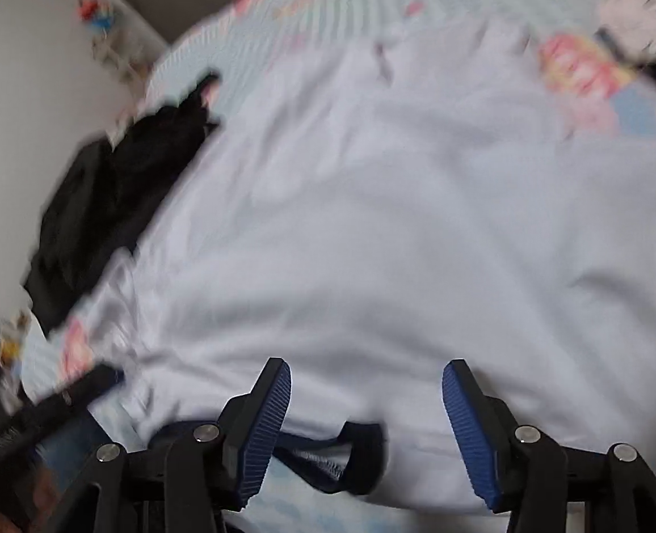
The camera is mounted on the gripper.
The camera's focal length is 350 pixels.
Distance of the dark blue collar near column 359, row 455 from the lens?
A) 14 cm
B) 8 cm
A)
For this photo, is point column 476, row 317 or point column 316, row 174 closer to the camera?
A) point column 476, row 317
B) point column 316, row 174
A)
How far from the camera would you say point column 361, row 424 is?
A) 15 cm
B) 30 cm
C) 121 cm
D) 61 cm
A)
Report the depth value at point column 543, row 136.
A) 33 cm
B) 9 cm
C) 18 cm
C)
